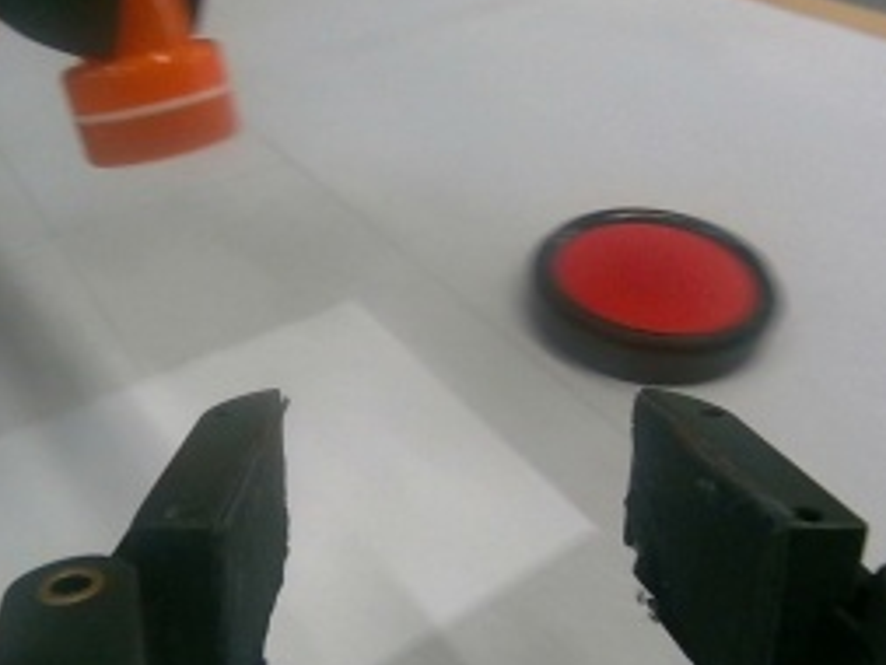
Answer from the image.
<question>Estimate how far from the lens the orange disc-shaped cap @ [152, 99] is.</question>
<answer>Somewhere near 4.5 inches.</answer>
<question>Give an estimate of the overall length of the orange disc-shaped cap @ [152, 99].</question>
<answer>Around 1.0 inches long.</answer>
